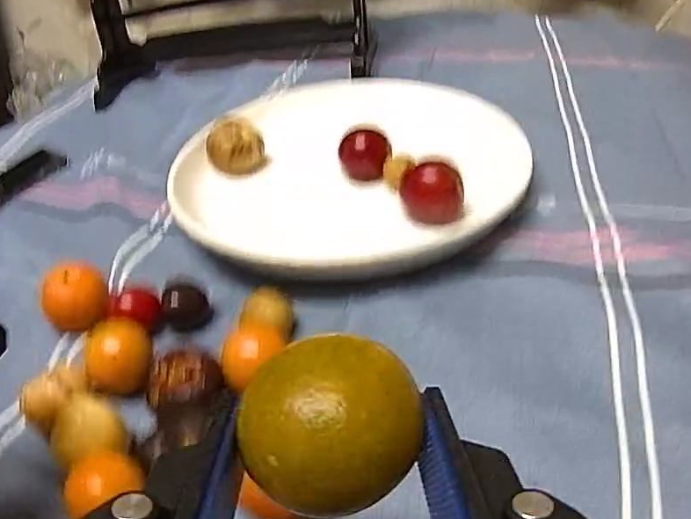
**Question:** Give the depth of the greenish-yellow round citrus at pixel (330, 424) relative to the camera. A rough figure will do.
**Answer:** 9 centimetres.

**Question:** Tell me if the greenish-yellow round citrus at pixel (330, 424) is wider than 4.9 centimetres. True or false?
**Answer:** False.

